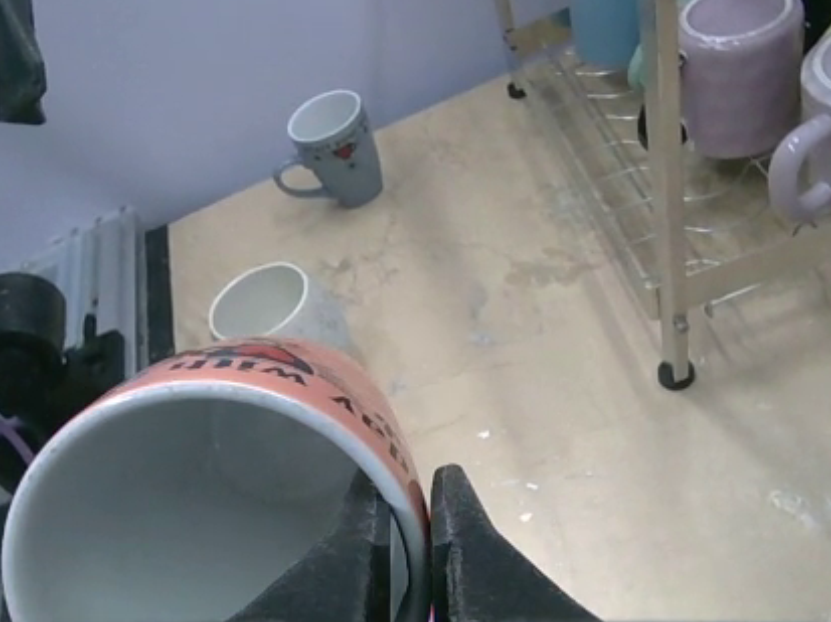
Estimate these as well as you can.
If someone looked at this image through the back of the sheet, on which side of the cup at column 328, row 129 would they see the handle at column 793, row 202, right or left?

left

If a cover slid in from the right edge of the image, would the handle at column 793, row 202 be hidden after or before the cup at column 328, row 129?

before

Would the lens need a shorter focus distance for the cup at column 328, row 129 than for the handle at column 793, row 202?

no

